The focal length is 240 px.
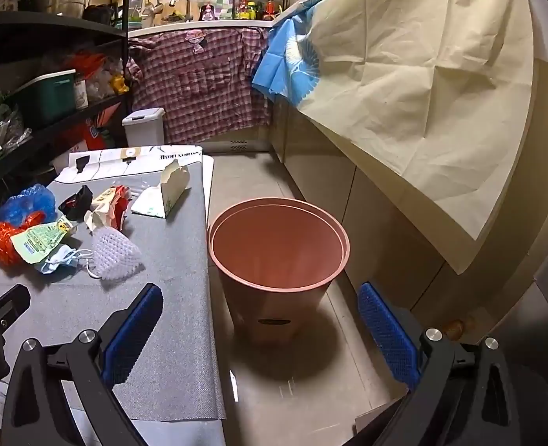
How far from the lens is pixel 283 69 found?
80.8cm

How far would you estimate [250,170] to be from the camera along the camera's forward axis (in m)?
1.291

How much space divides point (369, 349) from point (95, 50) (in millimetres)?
1777

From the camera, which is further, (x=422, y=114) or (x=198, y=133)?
(x=198, y=133)

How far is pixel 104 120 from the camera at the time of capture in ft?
2.808

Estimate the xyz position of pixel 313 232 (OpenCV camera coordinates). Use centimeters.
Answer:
(8.5, 2.0, 51.8)

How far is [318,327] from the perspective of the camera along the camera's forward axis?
57.4 cm

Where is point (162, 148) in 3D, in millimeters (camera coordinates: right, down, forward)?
(-309, -207, 598)

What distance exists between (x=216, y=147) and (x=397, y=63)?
1293 millimetres

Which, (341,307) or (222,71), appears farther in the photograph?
(222,71)

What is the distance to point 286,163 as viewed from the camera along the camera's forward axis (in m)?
1.085

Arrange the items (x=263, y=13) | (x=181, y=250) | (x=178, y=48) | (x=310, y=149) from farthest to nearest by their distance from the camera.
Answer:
1. (x=263, y=13)
2. (x=178, y=48)
3. (x=310, y=149)
4. (x=181, y=250)

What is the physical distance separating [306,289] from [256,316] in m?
0.126

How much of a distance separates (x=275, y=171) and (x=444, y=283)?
110.0 centimetres

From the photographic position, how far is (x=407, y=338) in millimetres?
66

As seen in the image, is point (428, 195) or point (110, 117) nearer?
point (428, 195)

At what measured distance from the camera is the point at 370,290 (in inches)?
3.89

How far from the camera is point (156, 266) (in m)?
0.287

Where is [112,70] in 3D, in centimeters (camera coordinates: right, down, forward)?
(-87.4, -83.6, 89.9)

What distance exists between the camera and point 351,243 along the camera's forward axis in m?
0.564

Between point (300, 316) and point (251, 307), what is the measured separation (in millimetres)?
94

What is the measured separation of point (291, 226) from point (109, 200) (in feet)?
1.253

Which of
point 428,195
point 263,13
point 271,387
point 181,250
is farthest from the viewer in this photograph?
point 263,13
